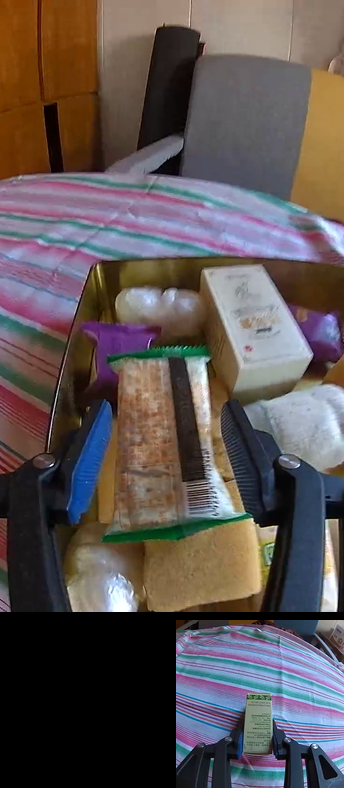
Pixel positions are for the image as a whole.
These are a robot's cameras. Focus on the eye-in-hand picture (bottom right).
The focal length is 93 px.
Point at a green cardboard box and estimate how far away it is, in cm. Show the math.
Pixel: (257, 723)
Edge pixels: (244, 723), (272, 723)
Apparent size = 272 − 244 = 28 px
Physical size ≈ 3.0 cm
Depth = focal length × physical size / apparent size = 93 × 3.0 / 28 = 10.0 cm
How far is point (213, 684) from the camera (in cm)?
14.2
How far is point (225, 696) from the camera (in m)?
0.136
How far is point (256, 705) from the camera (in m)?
0.107
